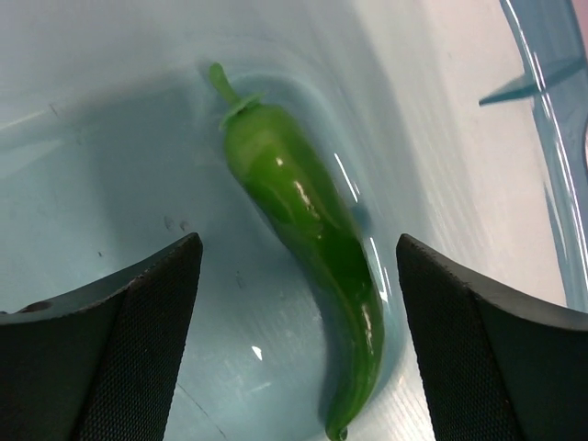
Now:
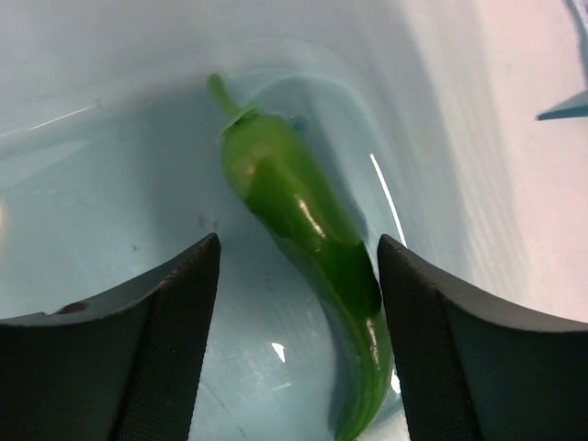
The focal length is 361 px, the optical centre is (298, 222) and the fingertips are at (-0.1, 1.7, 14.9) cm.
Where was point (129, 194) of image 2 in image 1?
[89, 200]
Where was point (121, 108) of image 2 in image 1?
[78, 112]
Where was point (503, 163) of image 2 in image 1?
[455, 149]
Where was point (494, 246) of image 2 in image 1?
[456, 232]
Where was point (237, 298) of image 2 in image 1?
[210, 299]
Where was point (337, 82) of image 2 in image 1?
[297, 80]
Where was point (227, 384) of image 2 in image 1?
[204, 385]
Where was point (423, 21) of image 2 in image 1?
[373, 16]
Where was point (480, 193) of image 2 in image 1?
[439, 180]
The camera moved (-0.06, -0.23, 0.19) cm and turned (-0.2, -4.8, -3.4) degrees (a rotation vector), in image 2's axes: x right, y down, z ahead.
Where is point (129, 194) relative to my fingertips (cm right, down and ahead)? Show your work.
Match in image 1: (89, 200)
Lens distortion: small
Corrected for the turn = (89, 200) rotated by (0.2, 4.8, 3.4) degrees = (129, 189)
Disparity in y = 189 - 194 = -5 px, too small to triangulate
Depth ≈ 14.2 cm
Right of the camera = (x - centre x) · depth / focal length = (129 - 298) · 14.2 / 361 = -6.6 cm
Down from the camera = (y - centre y) · depth / focal length = (194 - 222) · 14.2 / 361 = -1.1 cm
Offset = (right, down, depth) - fingertips = (-6.6, -1.1, 14.2) - (-0.1, 1.7, 14.9) = (-6.5, -2.8, -0.7) cm
Between the fingers? no
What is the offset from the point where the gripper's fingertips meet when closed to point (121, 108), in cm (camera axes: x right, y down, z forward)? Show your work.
Match in image 1: (78, 112)
Lens distortion: small
Corrected for the turn = (78, 112) rotated by (0.2, 4.8, 3.4) degrees = (124, 104)
Disparity in y = 104 - 108 = -4 px, too small to triangulate
Depth ≈ 13.5 cm
Right of the camera = (x - centre x) · depth / focal length = (121 - 298) · 13.5 / 361 = -6.6 cm
Down from the camera = (y - centre y) · depth / focal length = (108 - 222) · 13.5 / 361 = -4.3 cm
Offset = (right, down, depth) - fingertips = (-6.6, -4.3, 13.5) - (-0.1, 1.7, 14.9) = (-6.5, -6.0, -1.4) cm
Between the fingers? no
